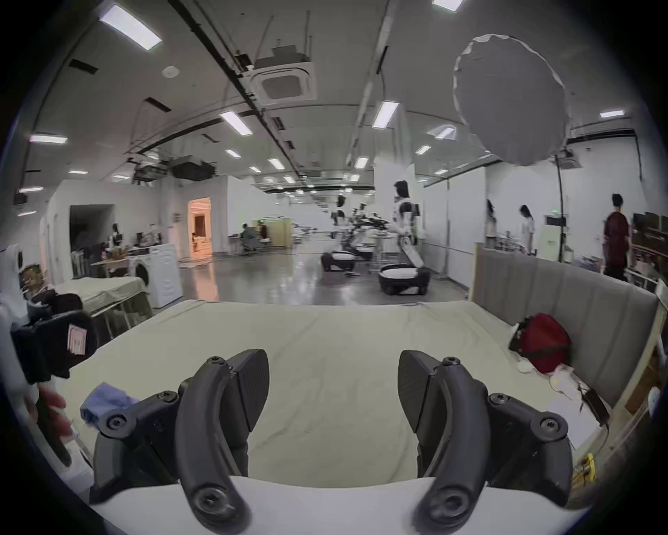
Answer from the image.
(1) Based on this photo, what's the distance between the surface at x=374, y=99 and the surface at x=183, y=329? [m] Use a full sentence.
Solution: The surface at x=374, y=99 and the surface at x=183, y=329 are 7.17 m apart.
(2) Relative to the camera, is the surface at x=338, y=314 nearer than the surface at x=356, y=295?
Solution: Yes.
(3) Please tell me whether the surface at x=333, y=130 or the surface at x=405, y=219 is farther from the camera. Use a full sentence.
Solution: Comparing the surface at x=405, y=219 and the surface at x=333, y=130, the more distant object is the surface at x=333, y=130.
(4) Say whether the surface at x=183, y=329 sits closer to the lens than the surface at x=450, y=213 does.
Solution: Yes.
